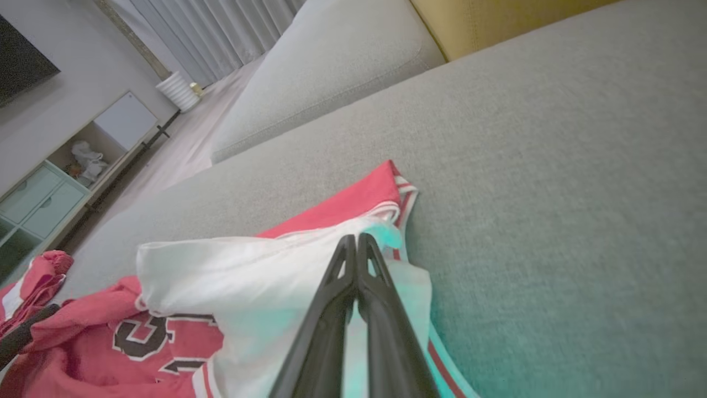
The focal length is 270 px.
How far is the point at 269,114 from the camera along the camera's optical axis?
0.570 metres

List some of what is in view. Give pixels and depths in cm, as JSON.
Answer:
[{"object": "grey cushion", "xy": [331, 72], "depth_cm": 53.8}]

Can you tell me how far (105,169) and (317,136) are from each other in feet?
9.095

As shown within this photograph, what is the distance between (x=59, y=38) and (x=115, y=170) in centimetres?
137.1

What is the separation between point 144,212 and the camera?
1.424ft

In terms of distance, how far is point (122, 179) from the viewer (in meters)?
2.408

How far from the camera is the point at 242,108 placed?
65.0 centimetres

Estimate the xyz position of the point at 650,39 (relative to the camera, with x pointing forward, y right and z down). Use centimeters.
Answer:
(19.8, 23.5, -14.4)

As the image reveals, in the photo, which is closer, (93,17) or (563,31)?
(563,31)

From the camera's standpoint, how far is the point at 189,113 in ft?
9.795

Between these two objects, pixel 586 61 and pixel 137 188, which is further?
pixel 137 188

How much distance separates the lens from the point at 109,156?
223.9cm

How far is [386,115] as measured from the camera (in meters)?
0.282

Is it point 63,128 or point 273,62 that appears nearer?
point 273,62

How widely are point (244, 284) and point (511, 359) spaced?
4.85 inches

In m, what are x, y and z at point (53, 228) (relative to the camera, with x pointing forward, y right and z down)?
(1.658, -1.934, 0.049)

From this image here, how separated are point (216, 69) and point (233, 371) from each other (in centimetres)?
435.9

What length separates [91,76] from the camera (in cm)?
239.5
